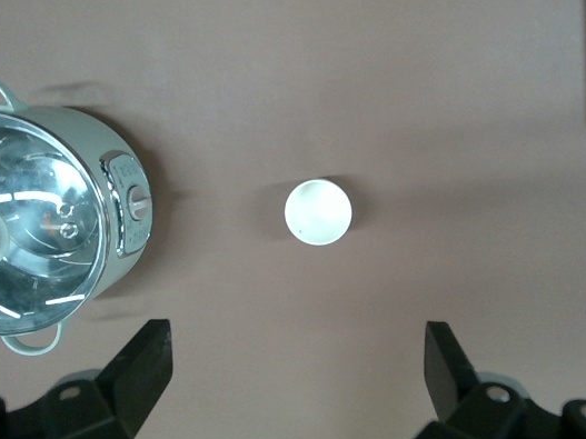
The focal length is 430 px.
the pot at pixel (60,212) left-right relation to gripper ... left
